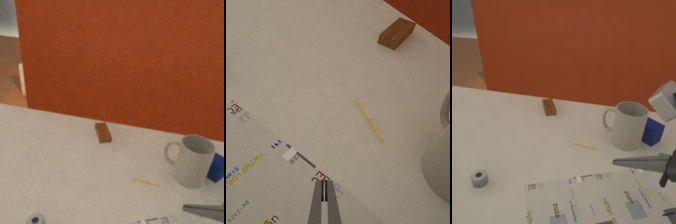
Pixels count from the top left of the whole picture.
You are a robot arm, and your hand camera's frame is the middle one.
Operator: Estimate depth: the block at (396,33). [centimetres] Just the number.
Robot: 40.0
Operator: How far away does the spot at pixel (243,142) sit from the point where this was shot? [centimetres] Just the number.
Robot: 24.3
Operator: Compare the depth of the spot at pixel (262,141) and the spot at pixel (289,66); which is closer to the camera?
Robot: spot at pixel (262,141)
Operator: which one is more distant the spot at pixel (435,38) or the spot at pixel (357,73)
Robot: spot at pixel (435,38)
